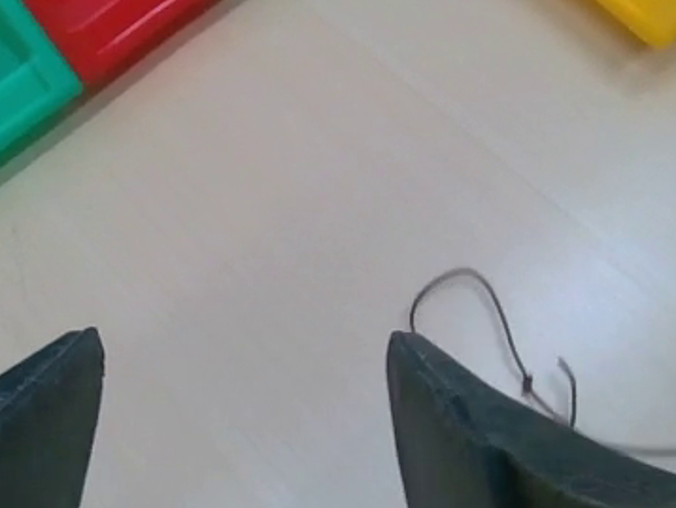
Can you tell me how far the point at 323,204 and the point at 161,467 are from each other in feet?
0.51

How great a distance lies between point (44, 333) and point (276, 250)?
127 mm

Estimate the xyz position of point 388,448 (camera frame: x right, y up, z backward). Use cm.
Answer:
(2.2, -8.7, -33.4)

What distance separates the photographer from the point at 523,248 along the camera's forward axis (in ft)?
1.22

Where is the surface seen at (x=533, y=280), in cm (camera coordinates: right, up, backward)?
(9.3, -1.3, -36.5)

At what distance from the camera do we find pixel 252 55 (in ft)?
1.43

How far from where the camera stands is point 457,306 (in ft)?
1.19

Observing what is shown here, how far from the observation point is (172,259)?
382mm

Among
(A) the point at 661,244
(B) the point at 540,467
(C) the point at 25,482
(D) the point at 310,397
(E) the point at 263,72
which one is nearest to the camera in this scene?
(B) the point at 540,467

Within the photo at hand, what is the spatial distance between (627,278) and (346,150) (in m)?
0.15

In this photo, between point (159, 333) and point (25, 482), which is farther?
point (159, 333)

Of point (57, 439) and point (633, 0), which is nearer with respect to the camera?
point (57, 439)

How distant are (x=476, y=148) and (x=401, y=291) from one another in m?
0.09

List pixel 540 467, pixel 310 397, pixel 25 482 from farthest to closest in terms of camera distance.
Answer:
1. pixel 310 397
2. pixel 25 482
3. pixel 540 467

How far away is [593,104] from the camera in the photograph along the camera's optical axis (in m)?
0.41

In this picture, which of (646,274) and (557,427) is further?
(646,274)

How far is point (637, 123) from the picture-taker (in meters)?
0.40

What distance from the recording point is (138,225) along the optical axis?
15.45 inches

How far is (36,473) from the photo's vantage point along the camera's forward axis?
0.11m

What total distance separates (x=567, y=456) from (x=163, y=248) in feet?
1.06

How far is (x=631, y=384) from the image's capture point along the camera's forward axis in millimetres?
341

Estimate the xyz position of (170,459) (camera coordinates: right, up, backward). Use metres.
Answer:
(-0.078, -0.096, -0.337)

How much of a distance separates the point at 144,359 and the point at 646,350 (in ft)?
0.77
